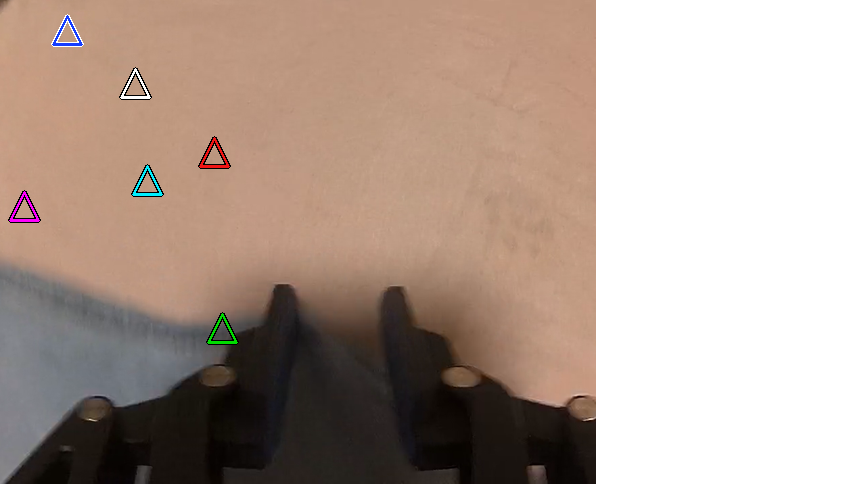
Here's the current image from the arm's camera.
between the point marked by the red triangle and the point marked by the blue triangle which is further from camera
The point marked by the blue triangle.
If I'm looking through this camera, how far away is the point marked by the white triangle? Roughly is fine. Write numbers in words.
Eighteen centimetres.
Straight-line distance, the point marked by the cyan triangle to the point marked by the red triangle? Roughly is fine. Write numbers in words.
Three centimetres.
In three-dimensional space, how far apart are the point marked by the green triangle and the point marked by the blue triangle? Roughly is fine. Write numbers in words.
Twenty-two centimetres.
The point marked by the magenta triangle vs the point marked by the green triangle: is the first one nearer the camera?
No.
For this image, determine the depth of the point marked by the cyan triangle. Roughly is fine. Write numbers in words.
Fifteen centimetres.
